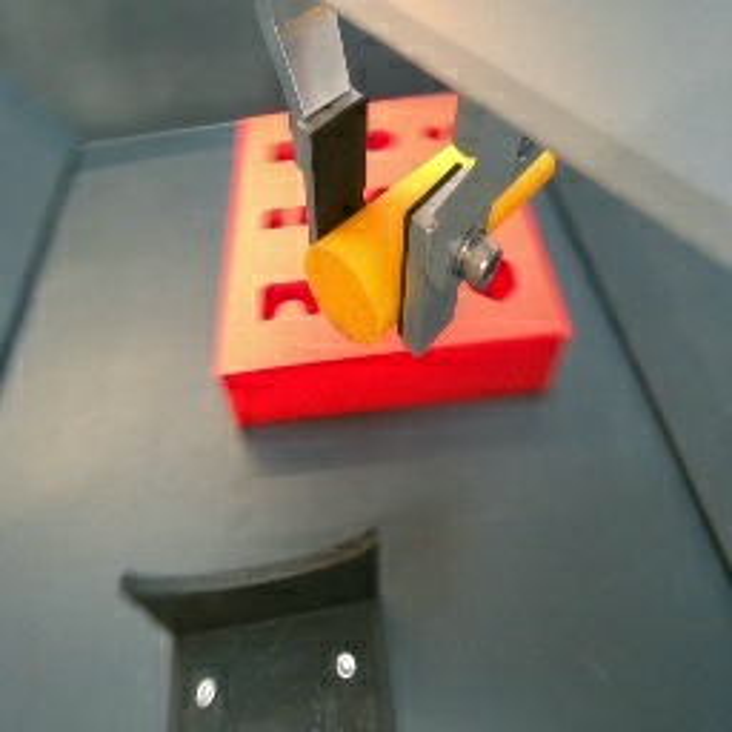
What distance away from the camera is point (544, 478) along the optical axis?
0.976ft

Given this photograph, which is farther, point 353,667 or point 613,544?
point 613,544

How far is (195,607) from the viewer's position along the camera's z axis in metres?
0.225

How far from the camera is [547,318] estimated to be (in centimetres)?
29.5

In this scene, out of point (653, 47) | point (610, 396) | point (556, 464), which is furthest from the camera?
point (610, 396)

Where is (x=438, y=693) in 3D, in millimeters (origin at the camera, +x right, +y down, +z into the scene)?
(44, 135, 243)

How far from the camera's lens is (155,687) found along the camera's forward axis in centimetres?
24.9

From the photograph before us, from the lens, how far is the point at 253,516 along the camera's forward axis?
0.962 feet

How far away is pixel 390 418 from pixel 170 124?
37.9 cm

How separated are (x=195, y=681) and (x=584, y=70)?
27.0 centimetres

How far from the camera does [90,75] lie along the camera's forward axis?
0.469 m

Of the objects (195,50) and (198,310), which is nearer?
(198,310)

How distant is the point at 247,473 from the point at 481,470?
16.0cm

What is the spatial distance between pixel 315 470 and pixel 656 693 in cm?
21.7

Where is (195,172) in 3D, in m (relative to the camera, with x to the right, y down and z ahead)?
(-0.171, -0.153, 0.468)

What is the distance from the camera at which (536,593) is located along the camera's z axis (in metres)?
0.265

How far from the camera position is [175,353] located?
0.359 m

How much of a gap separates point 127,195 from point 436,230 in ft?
1.447

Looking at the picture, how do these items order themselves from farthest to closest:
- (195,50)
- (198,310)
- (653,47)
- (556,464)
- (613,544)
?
(195,50) → (198,310) → (556,464) → (613,544) → (653,47)

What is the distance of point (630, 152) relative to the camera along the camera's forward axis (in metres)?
0.062

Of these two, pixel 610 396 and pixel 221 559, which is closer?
pixel 221 559

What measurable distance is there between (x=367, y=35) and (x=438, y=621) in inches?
17.54

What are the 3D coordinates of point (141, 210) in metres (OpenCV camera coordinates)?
(-0.216, -0.117, 0.443)
